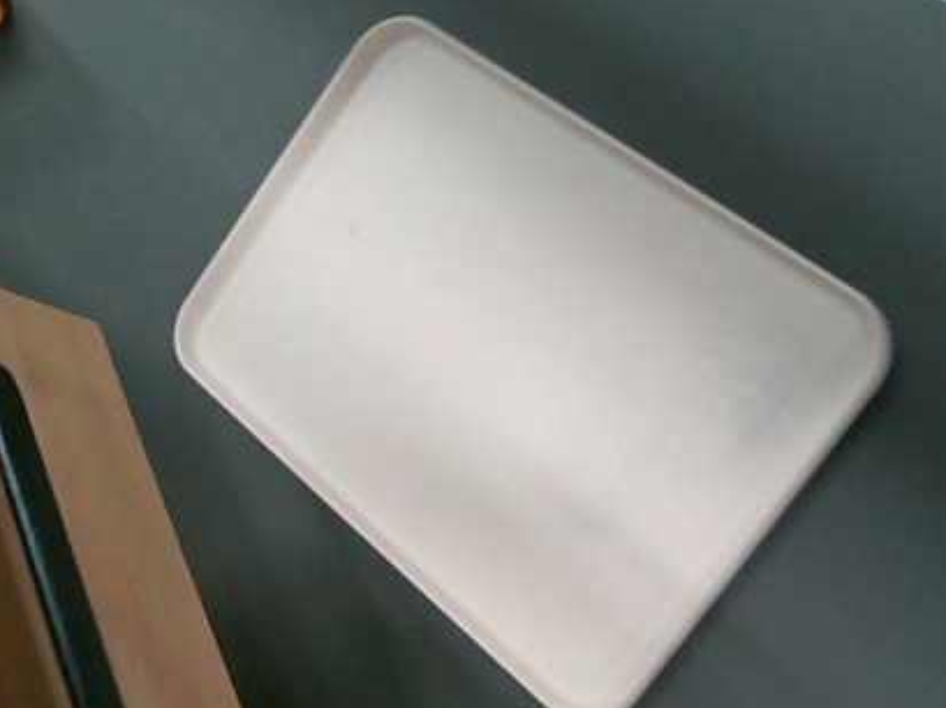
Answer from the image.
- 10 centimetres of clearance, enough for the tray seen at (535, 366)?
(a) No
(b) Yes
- (a)
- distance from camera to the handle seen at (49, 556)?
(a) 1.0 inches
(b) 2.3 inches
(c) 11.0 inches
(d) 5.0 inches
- (c)
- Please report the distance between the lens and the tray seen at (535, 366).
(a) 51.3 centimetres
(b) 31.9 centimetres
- (a)
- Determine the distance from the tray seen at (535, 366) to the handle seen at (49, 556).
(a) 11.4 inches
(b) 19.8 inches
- (a)
